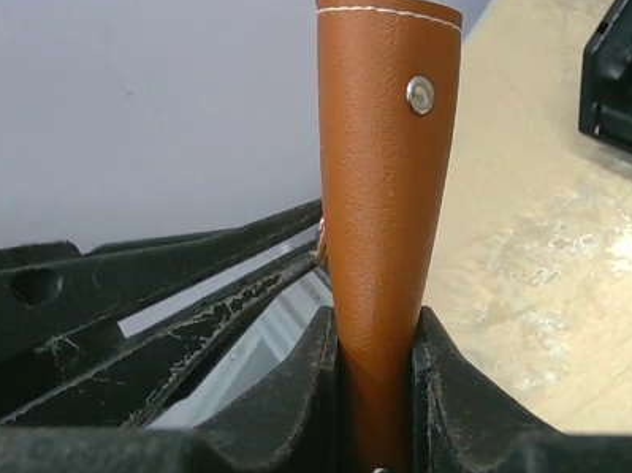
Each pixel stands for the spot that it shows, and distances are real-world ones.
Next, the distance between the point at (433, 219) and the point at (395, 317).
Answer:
19 millimetres
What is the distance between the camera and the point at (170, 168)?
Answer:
527 millimetres
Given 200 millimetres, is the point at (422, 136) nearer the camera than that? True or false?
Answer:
True
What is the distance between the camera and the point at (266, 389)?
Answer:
96 millimetres
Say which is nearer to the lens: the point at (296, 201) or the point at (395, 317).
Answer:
The point at (395, 317)
